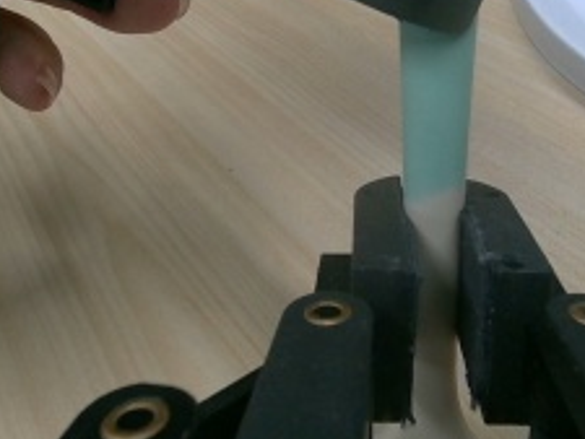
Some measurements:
please estimate depth for the green handle seen at (438, 97)
[A] 0.04 meters [B] 0.07 meters [C] 0.13 meters [D] 0.02 meters
-> B
Please tell me whether the surface at (271, 76) or the surface at (214, 222) is farther from the camera.
[A] the surface at (214, 222) [B] the surface at (271, 76)
-> B
Given the surface at (308, 89) and the surface at (126, 377), return the one closer to the camera.
[A] the surface at (126, 377) [B] the surface at (308, 89)
-> A
Which has the larger depth value, the surface at (287, 32) or the surface at (71, 24)?
[A] the surface at (287, 32) [B] the surface at (71, 24)
-> B
Camera-to-surface at (227, 100) range?
[A] 0.21 meters [B] 0.39 meters
-> A
How far is the surface at (227, 100) located from the green handle seen at (438, 97)?
[A] 0.28 meters [B] 0.15 meters
-> B
